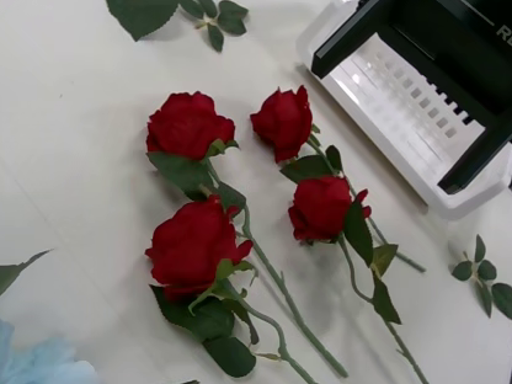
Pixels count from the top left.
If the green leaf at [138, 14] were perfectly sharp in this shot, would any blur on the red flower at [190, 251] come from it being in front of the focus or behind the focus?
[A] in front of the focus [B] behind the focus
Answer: [A] in front of the focus
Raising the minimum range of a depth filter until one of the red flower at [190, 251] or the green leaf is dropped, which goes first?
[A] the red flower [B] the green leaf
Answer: [A] the red flower
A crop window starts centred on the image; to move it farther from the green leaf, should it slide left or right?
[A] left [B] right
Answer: [B] right
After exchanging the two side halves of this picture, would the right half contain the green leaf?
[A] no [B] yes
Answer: [B] yes
